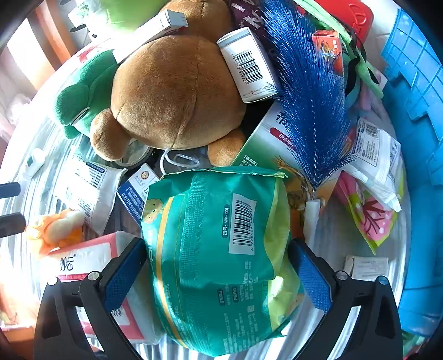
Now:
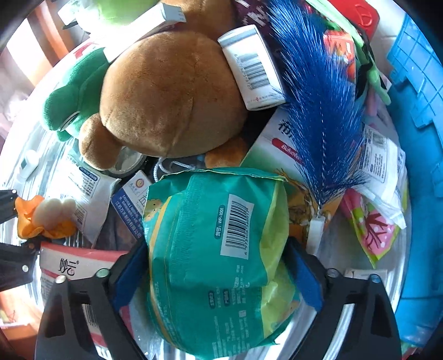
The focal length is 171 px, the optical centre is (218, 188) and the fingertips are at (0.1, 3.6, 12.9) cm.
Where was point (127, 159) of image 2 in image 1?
[133, 154]
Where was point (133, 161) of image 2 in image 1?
[138, 155]
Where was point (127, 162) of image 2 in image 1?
[133, 156]
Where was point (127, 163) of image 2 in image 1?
[133, 158]
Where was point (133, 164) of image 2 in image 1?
[140, 157]
